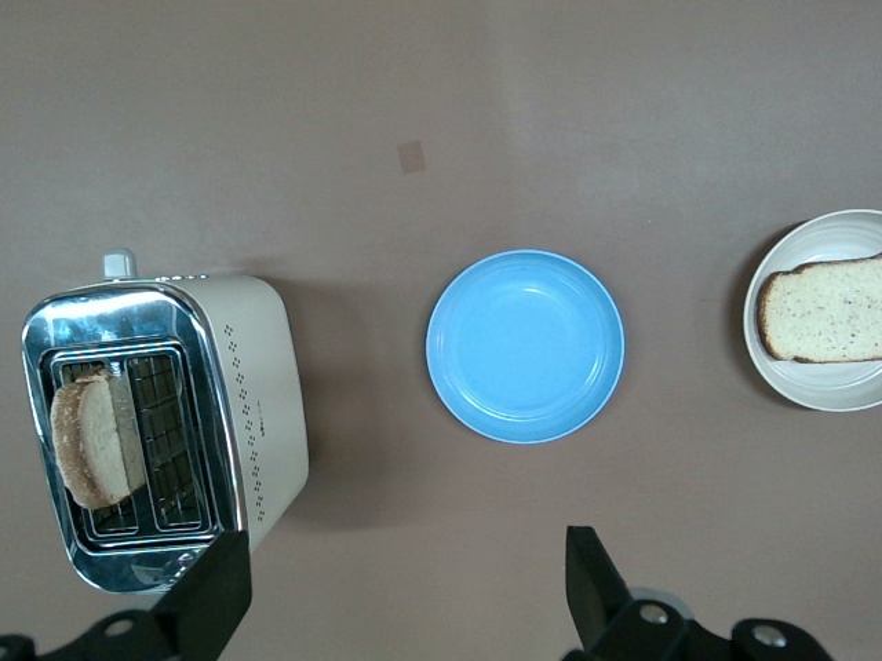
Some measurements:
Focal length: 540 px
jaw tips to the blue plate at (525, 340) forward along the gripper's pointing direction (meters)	0.39
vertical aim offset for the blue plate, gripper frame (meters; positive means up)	0.02
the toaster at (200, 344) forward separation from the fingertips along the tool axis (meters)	0.23
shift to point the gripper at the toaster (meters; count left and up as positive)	(0.17, 0.04)
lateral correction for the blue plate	right
